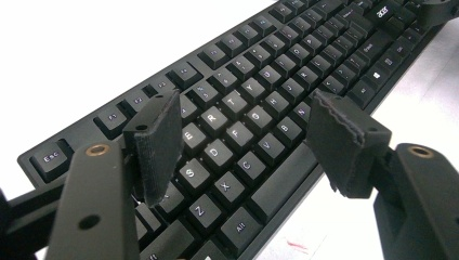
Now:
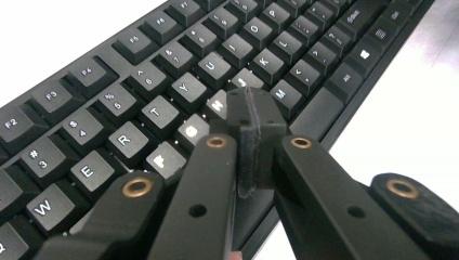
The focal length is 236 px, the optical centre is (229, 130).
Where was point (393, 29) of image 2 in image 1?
[398, 59]
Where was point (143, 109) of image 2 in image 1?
[223, 99]
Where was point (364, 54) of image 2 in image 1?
[376, 75]
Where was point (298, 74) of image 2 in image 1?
[328, 85]
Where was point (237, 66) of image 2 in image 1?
[284, 76]
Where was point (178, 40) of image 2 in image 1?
[243, 55]
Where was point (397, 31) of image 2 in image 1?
[401, 61]
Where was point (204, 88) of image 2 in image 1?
[263, 89]
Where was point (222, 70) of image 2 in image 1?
[274, 78]
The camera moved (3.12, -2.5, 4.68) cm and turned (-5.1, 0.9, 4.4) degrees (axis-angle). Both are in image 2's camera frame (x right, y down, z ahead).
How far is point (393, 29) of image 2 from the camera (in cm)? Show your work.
Match in image 1: (398, 59)
Lens distortion: small
Corrected for the turn = (398, 59) rotated by (5.1, -0.9, -4.4) degrees = (391, 23)
Parallax in y = 23 - 29 = -6 px, too small to triangulate
Depth by eye ~ 15.3 cm
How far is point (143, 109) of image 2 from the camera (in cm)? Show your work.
Match in image 1: (223, 99)
Lens distortion: small
Corrected for the turn = (223, 99) rotated by (5.1, -0.9, -4.4) degrees = (216, 78)
Parallax in x = 216 - 143 = 73 px
Pixels from centre = 216 - 229 = -13 px
Depth = (focal length * move right - pixels from centre * move ahead) / parallax = (236 * 3.12 - (-13) * 4.68) / 73 = (736.32 - (-60.84)) / 73 = 797.16 / 73 = 10.9 cm
